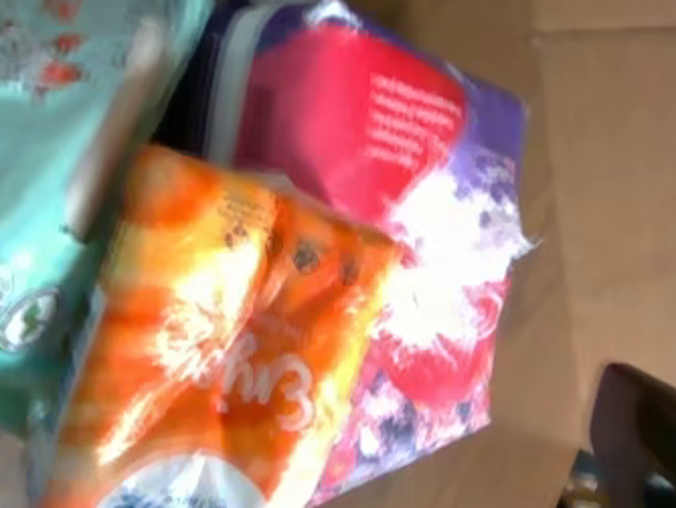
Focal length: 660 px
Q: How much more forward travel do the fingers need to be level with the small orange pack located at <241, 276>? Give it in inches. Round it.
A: around 1 in
